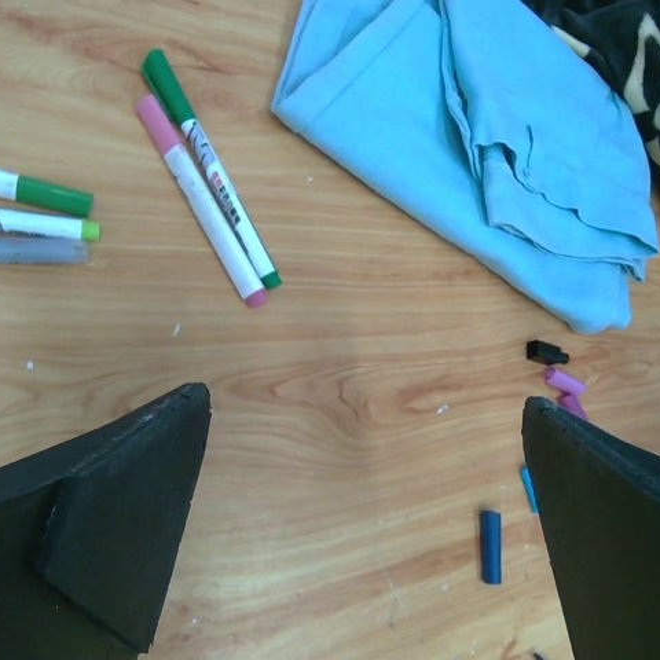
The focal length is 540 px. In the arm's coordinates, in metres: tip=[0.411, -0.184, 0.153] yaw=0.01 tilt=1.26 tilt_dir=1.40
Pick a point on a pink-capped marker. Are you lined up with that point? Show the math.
Pink-capped marker: pixel (162, 134)
Where the gripper would land if it went straight down: (227, 453)
Offset right in the picture ≈ -0.056 m
Offset up in the picture ≈ 0.157 m
Picture right, in the arm's axes = (cos(yaw), sin(yaw)) = (cos(0.01), sin(0.01)) = (1.000, 0.010)
Picture up, in the arm's axes = (-sin(yaw), cos(yaw)) = (-0.010, 1.000)
Move = offset right × picture right + offset up × picture up = -0.056 × (1.000, 0.010) + 0.157 × (-0.010, 1.000) = (-0.058, 0.156) m
Target = tip + move = (0.411, -0.184) + (-0.058, 0.156) = (0.353, -0.028) m
Distance to move = √((-0.058)² + 0.156²) = 0.166 m
Lined up (within 0.02 m)? 0.166 ≥ 0.02, so no
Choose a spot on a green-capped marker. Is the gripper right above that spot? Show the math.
Green-capped marker: pixel (160, 76)
Where the gripper would land if it went straight down: (227, 453)
Offset right in the picture ≈ -0.064 m
Offset up in the picture ≈ 0.189 m
Picture right, in the arm's axes = (cos(yaw), sin(yaw)) = (cos(0.01), sin(0.01)) = (1.000, 0.010)
Picture up, in the arm's axes = (-sin(yaw), cos(yaw)) = (-0.010, 1.000)
Move = offset right × picture right + offset up × picture up = -0.064 × (1.000, 0.010) + 0.189 × (-0.010, 1.000) = (-0.066, 0.188) m
Target = tip + move = (0.411, -0.184) + (-0.066, 0.188) = (0.345, 0.004) m
Distance to move = √((-0.066)² + 0.188²) = 0.199 m
Lined up (within 0.02 m)? 0.199 ≥ 0.02, so no
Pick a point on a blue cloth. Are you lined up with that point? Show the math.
Blue cloth: pixel (457, 106)
Where the gripper would land if it went straight down: (227, 453)
Offset right in the picture ≈ 0.114 m
Offset up in the picture ≈ 0.231 m
Picture right, in the arm's axes = (cos(yaw), sin(yaw)) = (cos(0.01), sin(0.01)) = (1.000, 0.010)
Picture up, in the arm's axes = (-sin(yaw), cos(yaw)) = (-0.010, 1.000)
Move = offset right × picture right + offset up × picture up = 0.114 × (1.000, 0.010) + 0.231 × (-0.010, 1.000) = (0.112, 0.232) m
Target = tip + move = (0.411, -0.184) + (0.112, 0.232) = (0.523, 0.048) m
Distance to move = √(0.112² + 0.232²) = 0.258 m
Lined up (within 0.02 m)? 0.258 ≥ 0.02, so no
